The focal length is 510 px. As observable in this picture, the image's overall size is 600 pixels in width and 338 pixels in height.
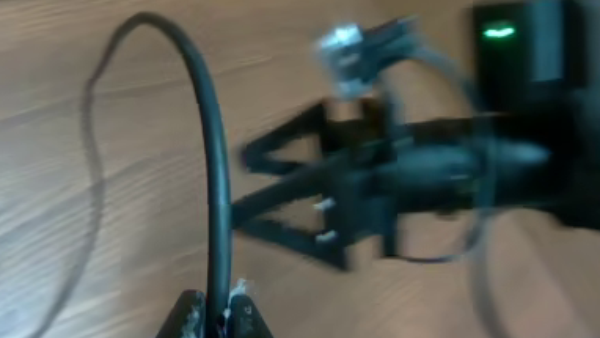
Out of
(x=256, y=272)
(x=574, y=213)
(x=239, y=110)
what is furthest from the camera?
(x=239, y=110)

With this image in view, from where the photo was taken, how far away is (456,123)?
1.086 feet

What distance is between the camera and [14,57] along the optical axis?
55.0 cm

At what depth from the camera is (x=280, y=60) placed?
80.1 cm

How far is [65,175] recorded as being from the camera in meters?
0.54

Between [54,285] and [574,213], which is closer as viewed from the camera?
[574,213]

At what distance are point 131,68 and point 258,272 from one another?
0.31 metres

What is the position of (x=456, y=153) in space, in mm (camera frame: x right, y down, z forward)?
(90, -10, 316)

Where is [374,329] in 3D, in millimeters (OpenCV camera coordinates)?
(93, 207, 698)

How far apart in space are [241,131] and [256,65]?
0.13 metres

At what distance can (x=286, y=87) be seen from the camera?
2.571 feet

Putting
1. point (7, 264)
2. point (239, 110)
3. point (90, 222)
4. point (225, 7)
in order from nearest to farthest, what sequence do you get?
1. point (7, 264)
2. point (90, 222)
3. point (239, 110)
4. point (225, 7)

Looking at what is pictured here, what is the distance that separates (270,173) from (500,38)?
17.3 cm

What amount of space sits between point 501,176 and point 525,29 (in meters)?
0.08

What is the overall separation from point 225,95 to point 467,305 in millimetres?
477

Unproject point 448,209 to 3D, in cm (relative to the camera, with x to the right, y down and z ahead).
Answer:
(8.9, 2.4, 33.0)

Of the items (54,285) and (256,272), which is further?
(256,272)

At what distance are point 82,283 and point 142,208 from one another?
10.8 cm

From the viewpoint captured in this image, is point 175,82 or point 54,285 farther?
point 175,82

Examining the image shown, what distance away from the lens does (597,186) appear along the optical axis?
287 mm

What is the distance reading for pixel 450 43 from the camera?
0.95 metres

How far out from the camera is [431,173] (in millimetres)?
315

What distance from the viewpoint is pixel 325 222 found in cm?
30.5
